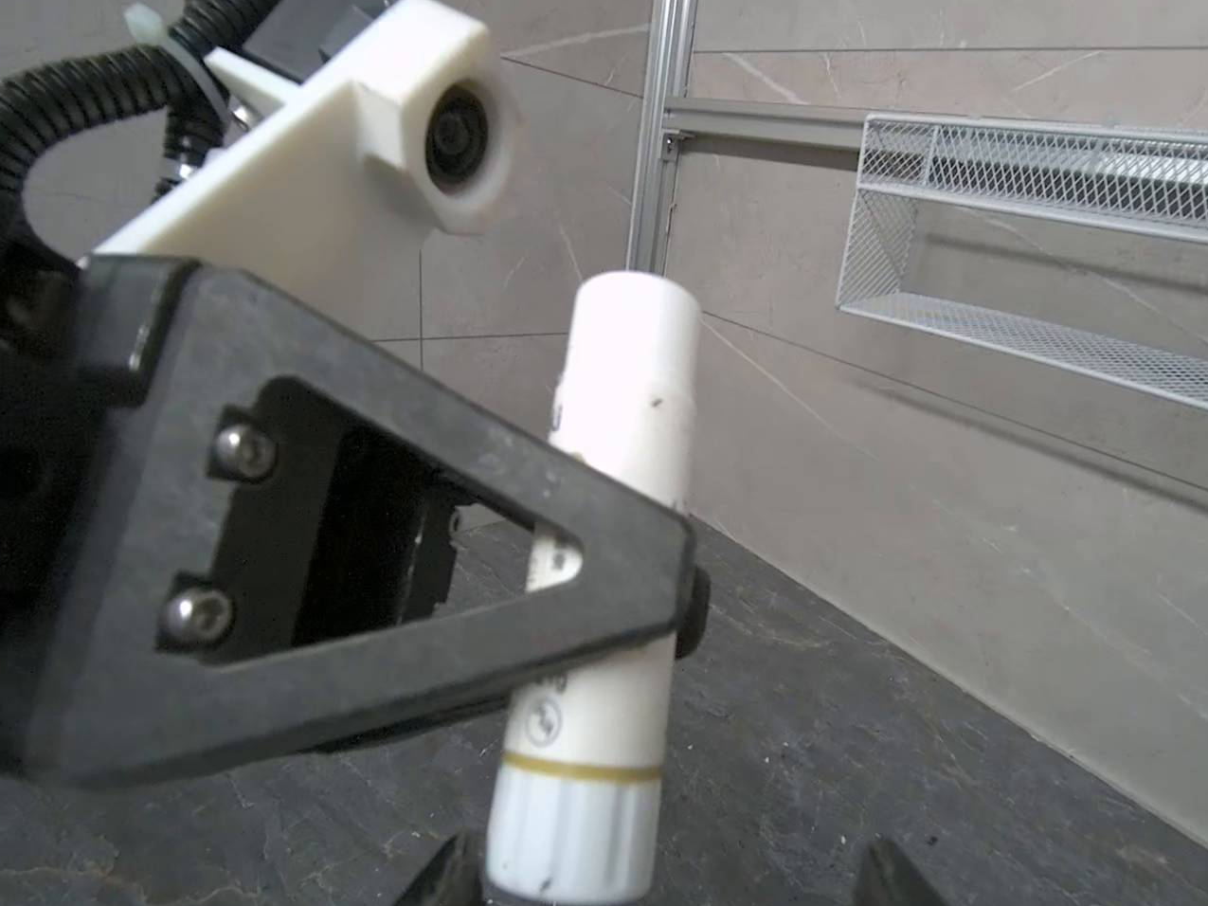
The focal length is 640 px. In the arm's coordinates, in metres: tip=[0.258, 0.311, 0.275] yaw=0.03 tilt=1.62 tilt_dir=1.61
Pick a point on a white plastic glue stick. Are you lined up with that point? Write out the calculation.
White plastic glue stick: pixel (570, 837)
Spot straight below the gripper: (665, 863)
Offset right in the picture ≈ -0.014 m
Offset up in the picture ≈ -0.004 m
Picture right, in the arm's axes = (cos(yaw), sin(yaw)) = (cos(0.03), sin(0.03)) = (1.000, 0.030)
Picture up, in the arm's axes = (-sin(yaw), cos(yaw)) = (-0.030, 1.000)
Move = offset right × picture right + offset up × picture up = -0.014 × (1.000, 0.030) + (-0.004) × (-0.030, 1.000) = (-0.014, -0.004) m
Target = tip + move = (0.258, 0.311) + (-0.014, -0.004) = (0.244, 0.307) m
Distance to move = √((-0.014)² + (-0.004)²) = 0.015 m
Lined up (within 0.02 m)? 0.015 < 0.02, so yes
